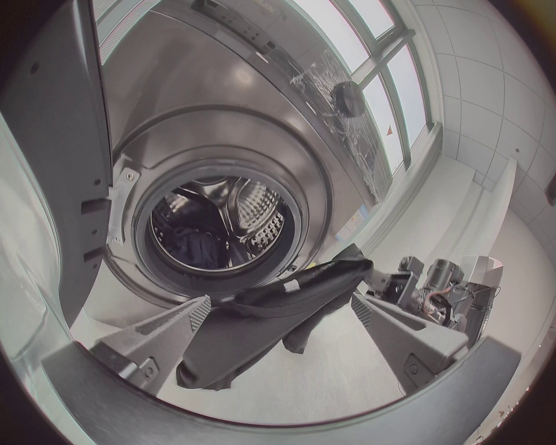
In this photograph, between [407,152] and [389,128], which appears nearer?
[389,128]

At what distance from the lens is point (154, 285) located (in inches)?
9.53

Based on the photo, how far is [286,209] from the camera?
0.996 ft

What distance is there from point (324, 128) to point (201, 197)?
424mm

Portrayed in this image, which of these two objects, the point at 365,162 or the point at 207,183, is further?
the point at 207,183

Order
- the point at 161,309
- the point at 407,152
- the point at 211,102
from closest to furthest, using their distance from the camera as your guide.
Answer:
the point at 211,102 < the point at 161,309 < the point at 407,152

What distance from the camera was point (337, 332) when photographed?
1.018 m

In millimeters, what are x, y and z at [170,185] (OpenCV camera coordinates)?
(-140, -48, 168)

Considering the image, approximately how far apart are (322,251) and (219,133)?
13.79 inches

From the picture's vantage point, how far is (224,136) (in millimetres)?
166

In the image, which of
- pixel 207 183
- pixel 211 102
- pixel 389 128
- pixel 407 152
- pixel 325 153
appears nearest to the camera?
pixel 211 102

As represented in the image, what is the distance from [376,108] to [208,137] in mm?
1589

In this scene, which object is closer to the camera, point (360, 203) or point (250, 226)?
point (360, 203)

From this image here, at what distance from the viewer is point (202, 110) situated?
13.7 centimetres

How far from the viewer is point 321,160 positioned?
231 mm

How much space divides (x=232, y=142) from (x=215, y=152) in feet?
0.082

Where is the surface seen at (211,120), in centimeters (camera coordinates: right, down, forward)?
(-7.9, -12.0, 14.9)

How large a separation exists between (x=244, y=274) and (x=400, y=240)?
2.417 m

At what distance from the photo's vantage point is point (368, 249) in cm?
190.3

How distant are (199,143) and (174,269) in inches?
11.43

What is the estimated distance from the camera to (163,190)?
0.544ft

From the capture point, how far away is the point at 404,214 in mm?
1897

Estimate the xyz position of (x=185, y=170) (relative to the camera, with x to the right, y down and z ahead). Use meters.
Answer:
(-0.117, -0.066, 0.166)
